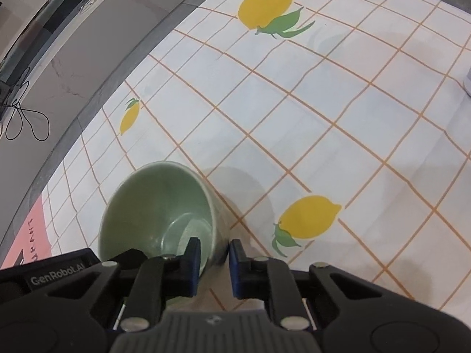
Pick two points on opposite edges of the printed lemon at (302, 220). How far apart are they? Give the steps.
Physical size: about 4.5 cm
Edge pixels: (272, 240), (332, 202)
Size in the image = sqrt((332 - 272)^2 + (240 - 202)^2) = 71 px
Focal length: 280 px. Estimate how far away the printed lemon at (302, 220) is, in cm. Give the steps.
Distance = focal length * physical size / size in the image = 280 * 4.5 / 71 = 17.7 cm
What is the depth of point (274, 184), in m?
0.185
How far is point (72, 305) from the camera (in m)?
0.058
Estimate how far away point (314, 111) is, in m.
0.188
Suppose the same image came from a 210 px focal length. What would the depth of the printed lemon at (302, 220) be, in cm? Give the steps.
Distance = focal length * physical size / size in the image = 210 * 4.5 / 71 = 13.3 cm
